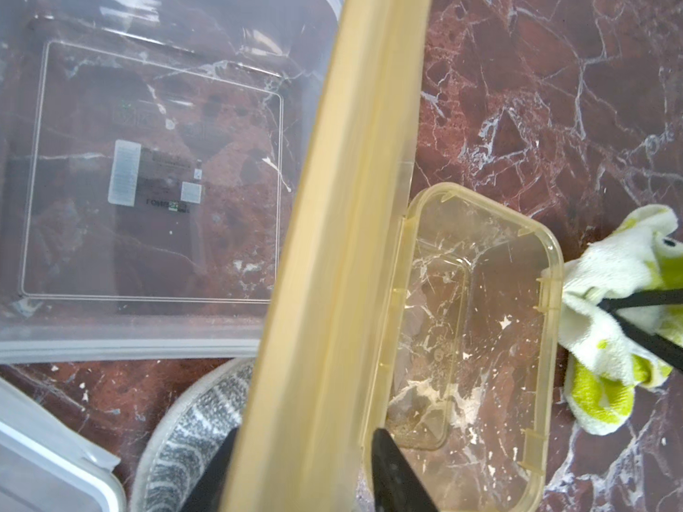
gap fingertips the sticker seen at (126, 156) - 17.7 cm.
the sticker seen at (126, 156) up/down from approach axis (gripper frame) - Up by 6.0 cm.
